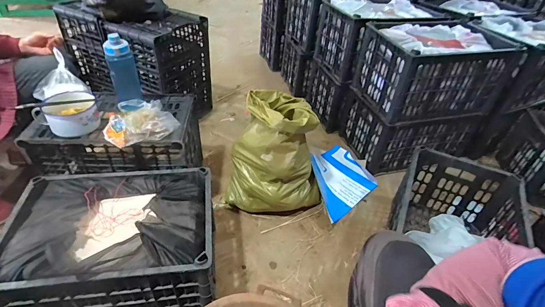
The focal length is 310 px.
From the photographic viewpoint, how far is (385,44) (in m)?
1.142

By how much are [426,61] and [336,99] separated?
0.461m

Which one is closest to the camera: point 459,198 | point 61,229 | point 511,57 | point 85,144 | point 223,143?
point 61,229

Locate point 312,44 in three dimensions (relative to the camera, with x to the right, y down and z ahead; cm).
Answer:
(20.3, -55.4, 159.9)

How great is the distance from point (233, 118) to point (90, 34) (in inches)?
28.15

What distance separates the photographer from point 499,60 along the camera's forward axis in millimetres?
1113

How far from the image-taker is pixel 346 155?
57.31 inches

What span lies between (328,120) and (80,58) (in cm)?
119.2

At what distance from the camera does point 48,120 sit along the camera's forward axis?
0.938m

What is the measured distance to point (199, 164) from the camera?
1241mm

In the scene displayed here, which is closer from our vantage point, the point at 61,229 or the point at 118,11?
the point at 61,229

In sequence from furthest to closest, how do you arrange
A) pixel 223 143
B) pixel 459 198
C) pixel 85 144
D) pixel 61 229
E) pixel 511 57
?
pixel 223 143 → pixel 459 198 → pixel 511 57 → pixel 85 144 → pixel 61 229

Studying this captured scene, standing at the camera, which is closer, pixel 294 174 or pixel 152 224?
pixel 152 224

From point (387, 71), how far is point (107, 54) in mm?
961

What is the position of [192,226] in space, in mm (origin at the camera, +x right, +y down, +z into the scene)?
(-211, 193, 827)

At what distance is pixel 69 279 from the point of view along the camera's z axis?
26.91 inches

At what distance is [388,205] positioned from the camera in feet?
4.320

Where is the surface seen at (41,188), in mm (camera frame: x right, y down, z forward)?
(-629, 96, 854)

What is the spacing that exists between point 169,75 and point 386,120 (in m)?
0.889

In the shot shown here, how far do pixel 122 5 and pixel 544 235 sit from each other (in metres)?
1.644

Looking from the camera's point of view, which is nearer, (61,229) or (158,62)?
(61,229)

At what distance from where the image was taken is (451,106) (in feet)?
4.210

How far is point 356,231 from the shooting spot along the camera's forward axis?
1177mm
